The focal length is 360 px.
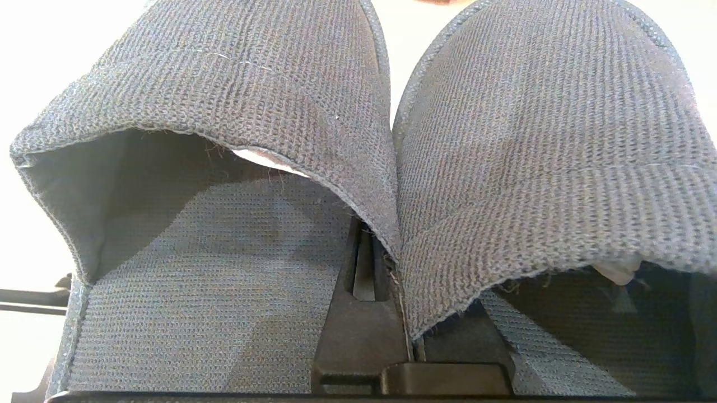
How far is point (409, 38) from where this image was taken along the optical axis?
0.583 meters

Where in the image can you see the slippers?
(358,140)
